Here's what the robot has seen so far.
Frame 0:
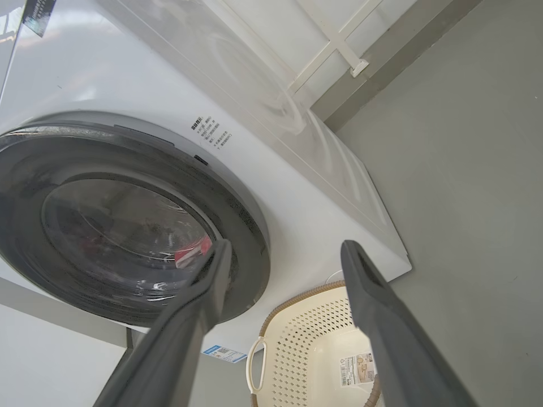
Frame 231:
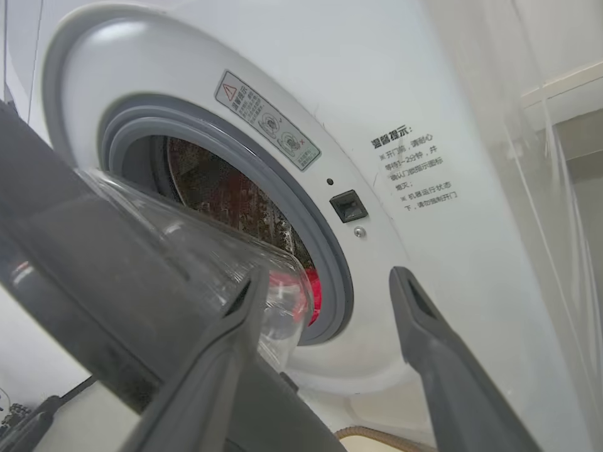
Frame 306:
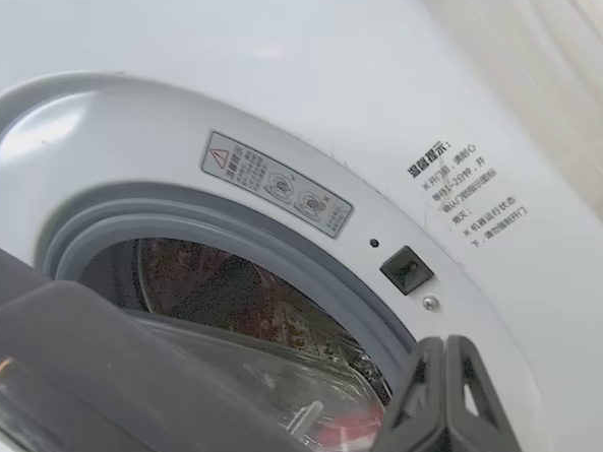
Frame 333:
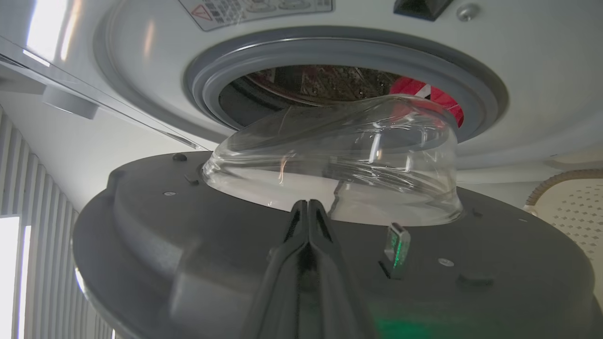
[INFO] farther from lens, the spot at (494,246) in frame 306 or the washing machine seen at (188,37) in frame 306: washing machine seen at (188,37) in frame 306
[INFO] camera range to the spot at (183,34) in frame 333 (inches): 5.2
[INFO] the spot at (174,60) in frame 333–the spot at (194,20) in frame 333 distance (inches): 2.1
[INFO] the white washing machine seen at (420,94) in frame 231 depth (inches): 5.5
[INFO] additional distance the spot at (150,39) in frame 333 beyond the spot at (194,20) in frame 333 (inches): 0.8
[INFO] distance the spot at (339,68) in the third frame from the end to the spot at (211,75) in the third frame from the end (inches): 4.1
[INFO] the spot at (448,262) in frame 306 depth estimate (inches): 9.4
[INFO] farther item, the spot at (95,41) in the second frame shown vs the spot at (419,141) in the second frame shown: spot at (95,41) in the second frame shown
